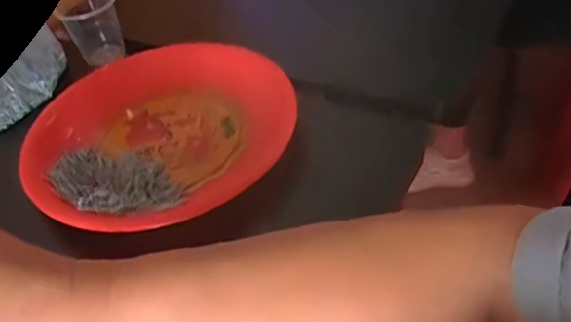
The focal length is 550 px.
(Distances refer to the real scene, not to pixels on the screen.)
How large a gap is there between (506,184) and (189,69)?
102.7cm

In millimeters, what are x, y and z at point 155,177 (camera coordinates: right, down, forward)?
(-103, 13, 436)

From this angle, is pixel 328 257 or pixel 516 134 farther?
pixel 516 134

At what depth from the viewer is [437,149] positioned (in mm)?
1267

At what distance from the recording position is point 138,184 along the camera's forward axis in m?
0.433

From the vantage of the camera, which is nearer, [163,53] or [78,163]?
[78,163]

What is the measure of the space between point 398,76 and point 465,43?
0.763 feet

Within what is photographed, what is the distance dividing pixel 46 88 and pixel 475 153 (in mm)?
978

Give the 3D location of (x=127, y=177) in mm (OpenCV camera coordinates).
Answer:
(-126, 13, 438)

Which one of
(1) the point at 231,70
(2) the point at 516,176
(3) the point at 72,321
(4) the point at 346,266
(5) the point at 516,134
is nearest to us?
(3) the point at 72,321

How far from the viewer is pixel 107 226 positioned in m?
0.395

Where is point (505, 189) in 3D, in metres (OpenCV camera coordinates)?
(0.541, 0.071, 1.355)

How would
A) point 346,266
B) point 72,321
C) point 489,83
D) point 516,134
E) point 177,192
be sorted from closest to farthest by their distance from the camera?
1. point 72,321
2. point 346,266
3. point 177,192
4. point 489,83
5. point 516,134

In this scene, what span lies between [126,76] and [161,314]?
0.330m

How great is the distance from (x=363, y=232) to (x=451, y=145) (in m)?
0.992

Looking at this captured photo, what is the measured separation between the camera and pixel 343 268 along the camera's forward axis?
300mm

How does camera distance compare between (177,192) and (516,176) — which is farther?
(516,176)

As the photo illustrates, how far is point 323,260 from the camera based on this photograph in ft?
0.994

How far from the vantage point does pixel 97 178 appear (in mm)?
450

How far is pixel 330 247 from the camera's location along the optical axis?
0.308 m

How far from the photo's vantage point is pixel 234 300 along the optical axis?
0.283 meters

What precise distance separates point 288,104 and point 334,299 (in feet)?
0.655

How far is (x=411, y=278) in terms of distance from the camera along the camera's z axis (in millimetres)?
298
